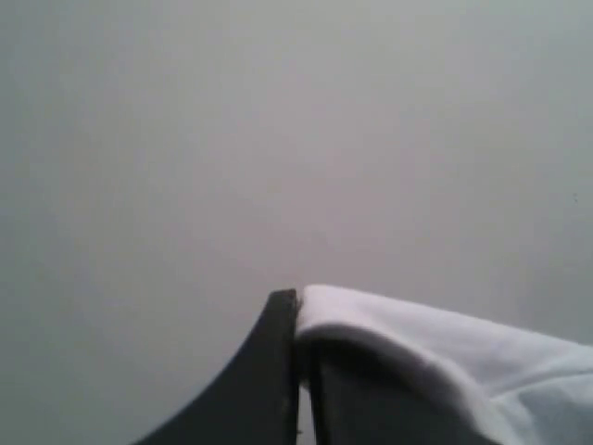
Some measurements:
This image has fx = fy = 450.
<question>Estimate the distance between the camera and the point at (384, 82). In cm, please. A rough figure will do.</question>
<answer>48 cm.</answer>
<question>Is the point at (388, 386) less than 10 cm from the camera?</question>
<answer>Yes.</answer>
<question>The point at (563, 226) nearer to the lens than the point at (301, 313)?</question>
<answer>No.</answer>
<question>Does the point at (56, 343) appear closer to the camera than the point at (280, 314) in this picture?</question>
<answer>No.</answer>
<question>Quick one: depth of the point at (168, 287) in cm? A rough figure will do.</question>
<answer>41 cm.</answer>
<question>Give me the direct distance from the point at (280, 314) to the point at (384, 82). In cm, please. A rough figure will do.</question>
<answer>42 cm.</answer>
